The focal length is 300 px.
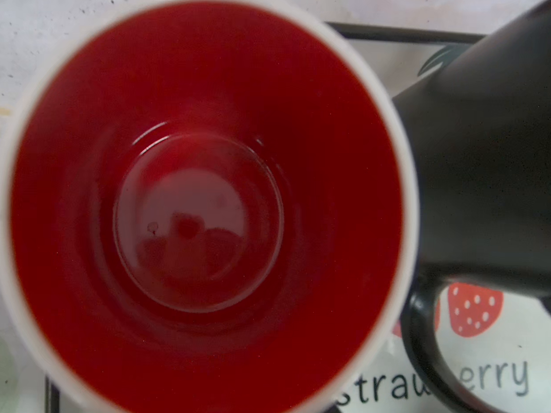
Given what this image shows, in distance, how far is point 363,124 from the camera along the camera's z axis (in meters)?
0.073

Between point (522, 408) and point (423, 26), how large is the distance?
19.7cm

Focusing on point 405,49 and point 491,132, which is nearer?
point 491,132

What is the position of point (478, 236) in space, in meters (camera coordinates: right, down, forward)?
(0.054, 0.008, 0.093)

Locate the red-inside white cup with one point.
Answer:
(201, 212)

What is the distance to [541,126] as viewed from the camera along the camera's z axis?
7.2 cm

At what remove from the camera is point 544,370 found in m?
0.184

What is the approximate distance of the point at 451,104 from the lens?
97 millimetres

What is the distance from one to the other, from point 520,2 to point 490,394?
0.208 m

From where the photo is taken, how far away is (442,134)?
9.7 cm

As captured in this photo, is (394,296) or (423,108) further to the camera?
(423,108)

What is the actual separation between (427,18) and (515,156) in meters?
0.144

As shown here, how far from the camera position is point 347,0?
17.2 cm

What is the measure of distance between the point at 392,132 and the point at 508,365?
172 mm

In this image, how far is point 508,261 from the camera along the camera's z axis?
9.0cm

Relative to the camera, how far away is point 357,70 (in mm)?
67

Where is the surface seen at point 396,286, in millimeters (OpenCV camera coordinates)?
(24, 15, 67)

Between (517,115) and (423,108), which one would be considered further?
(423,108)

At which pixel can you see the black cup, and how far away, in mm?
(524, 161), 75 mm
